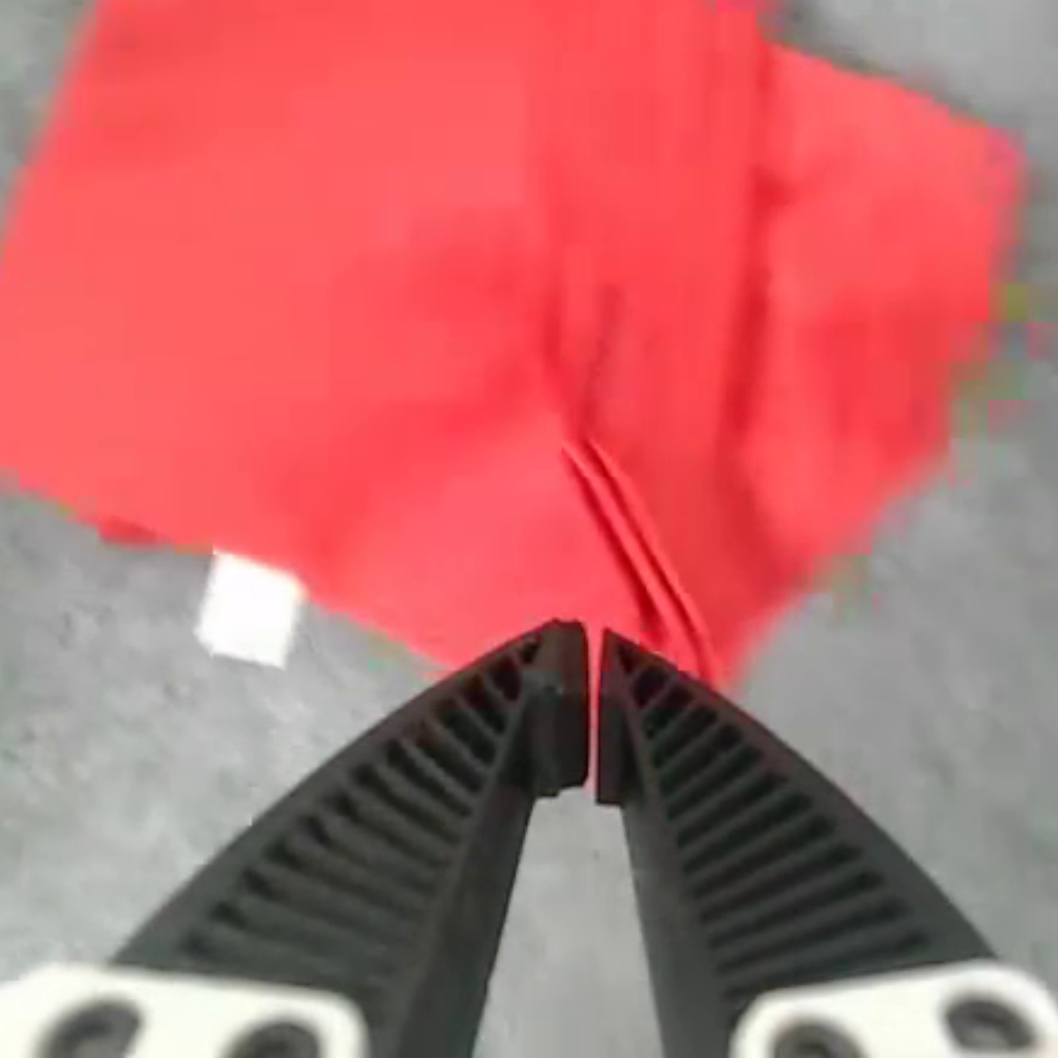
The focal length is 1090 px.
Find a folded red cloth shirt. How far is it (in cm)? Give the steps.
Pixel: (473, 282)
Opposite edges: (66, 73), (947, 412)
Apparent size = √((947 - 66)² + (412 - 73)²) = 944 px
True size ≈ 18.6 cm
Distance = focal length · true size / apparent size = 1090 · 18.6 / 944 = 21.5 cm
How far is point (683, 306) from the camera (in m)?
0.216
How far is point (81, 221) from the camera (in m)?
0.211
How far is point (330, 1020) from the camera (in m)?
0.072
